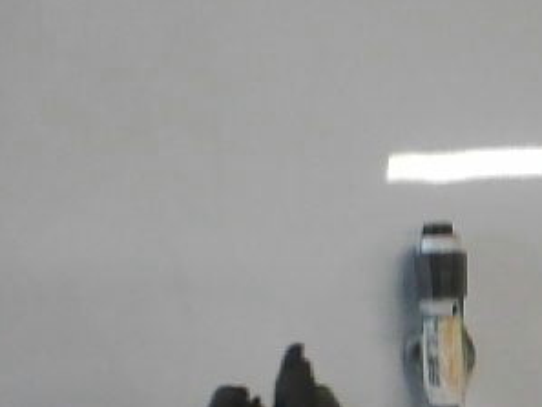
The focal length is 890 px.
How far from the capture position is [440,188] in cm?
40.2

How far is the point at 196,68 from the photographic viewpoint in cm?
40.8

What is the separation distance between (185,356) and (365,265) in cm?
9.3

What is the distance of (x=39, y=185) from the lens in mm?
412

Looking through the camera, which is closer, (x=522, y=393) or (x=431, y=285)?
(x=431, y=285)

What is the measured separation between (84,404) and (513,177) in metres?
0.221

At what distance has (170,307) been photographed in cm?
40.9

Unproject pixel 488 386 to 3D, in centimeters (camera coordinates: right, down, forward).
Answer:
(9.8, 8.2, 40.1)

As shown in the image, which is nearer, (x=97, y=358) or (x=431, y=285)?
(x=431, y=285)

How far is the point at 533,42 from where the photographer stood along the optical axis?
39.9 centimetres

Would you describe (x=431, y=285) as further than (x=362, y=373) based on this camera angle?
No

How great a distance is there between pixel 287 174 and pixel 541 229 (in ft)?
0.380

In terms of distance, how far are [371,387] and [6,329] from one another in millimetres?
170

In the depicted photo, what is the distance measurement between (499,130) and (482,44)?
3.9 centimetres

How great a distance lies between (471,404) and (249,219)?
5.16 inches

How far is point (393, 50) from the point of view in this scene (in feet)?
1.321

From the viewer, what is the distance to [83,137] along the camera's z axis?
411 millimetres

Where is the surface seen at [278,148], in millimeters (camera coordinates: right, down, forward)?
(3, -25, 406)

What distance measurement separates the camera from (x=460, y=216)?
1.317 ft

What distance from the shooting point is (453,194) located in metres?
0.401

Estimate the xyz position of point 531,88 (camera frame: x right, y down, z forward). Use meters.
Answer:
(0.116, -0.051, 0.399)
